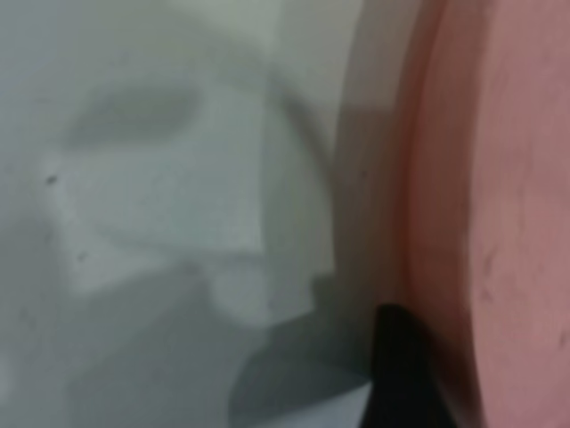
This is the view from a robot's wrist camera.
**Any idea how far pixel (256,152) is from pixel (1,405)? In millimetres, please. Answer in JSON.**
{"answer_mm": 61}

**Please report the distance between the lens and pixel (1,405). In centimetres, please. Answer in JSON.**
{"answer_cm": 8.9}

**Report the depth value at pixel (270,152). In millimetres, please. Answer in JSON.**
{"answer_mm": 105}

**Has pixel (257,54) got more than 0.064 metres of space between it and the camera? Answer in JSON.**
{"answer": true}

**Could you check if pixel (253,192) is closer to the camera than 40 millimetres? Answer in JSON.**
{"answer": false}

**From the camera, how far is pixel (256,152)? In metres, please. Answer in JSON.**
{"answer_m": 0.104}

